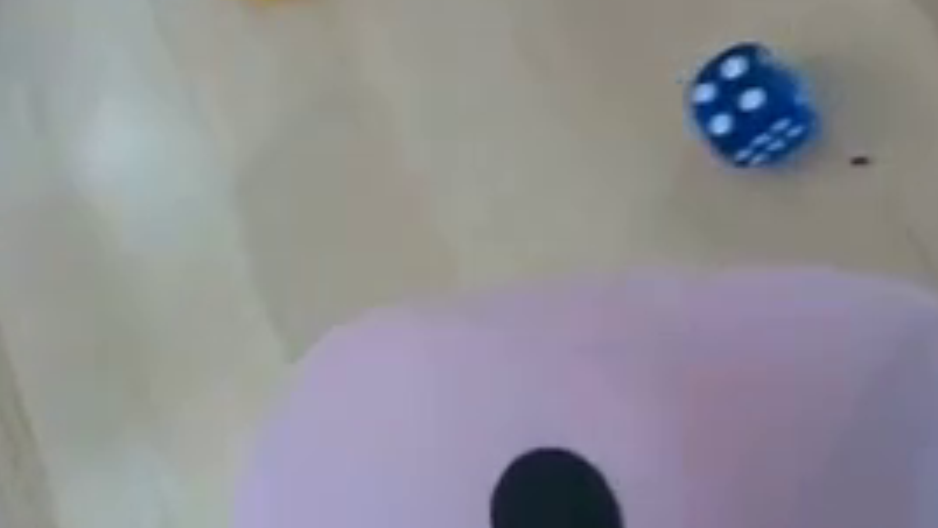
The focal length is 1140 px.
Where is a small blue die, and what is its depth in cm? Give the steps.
Pixel: (754, 117)
Edges: (713, 61), (789, 153)
Apparent span = sqrt((789 - 713)**2 + (153 - 61)**2) = 119 px
Actual span ~ 1.7 cm
Distance from the camera = focal length * actual span / apparent span = 1140 * 1.7 / 119 = 16.3 cm
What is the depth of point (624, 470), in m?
0.095
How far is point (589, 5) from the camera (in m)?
0.185
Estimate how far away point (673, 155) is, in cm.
17.8
